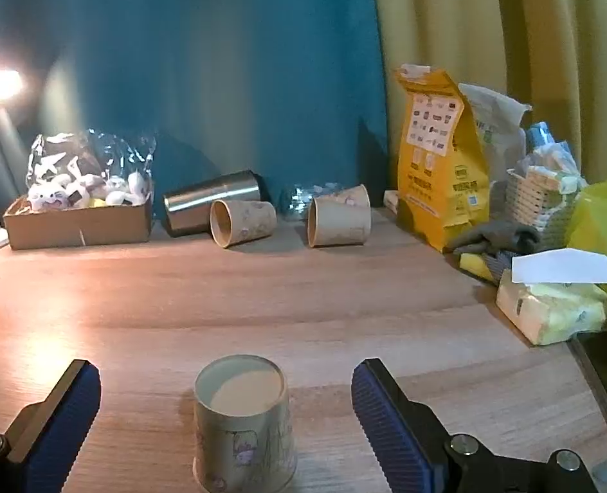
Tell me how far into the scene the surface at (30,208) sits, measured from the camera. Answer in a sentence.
The surface at (30,208) appears at a camera distance of 0.533 metres.
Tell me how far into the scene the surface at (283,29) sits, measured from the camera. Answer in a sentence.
The surface at (283,29) appears at a camera distance of 0.600 metres.
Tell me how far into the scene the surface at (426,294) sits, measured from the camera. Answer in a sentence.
The surface at (426,294) appears at a camera distance of 0.462 metres.
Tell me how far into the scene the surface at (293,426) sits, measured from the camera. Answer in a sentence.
The surface at (293,426) appears at a camera distance of 0.281 metres.
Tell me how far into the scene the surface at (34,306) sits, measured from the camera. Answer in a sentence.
The surface at (34,306) appears at a camera distance of 0.400 metres.
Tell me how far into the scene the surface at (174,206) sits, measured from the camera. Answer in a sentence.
The surface at (174,206) appears at a camera distance of 0.595 metres.
